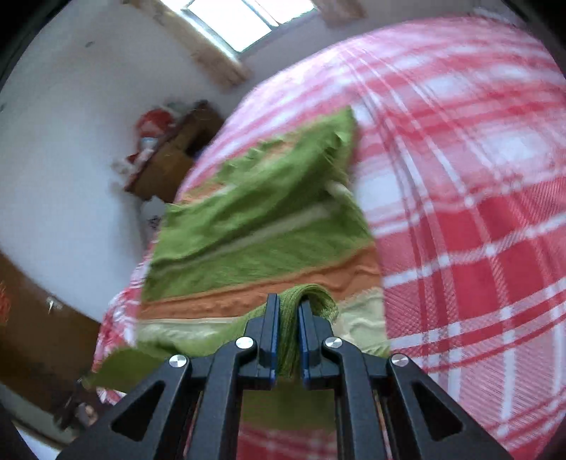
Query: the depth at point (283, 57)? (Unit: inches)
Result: Approx. 57.9 inches.
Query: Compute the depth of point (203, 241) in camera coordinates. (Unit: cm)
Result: Approx. 28.7 centimeters.
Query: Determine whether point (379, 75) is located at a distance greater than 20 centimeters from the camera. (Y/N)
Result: Y.
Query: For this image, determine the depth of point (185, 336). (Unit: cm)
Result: Approx. 22.2 centimeters.
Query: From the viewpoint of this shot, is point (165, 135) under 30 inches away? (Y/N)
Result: N.
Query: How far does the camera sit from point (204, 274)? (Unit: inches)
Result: Approx. 10.2 inches.
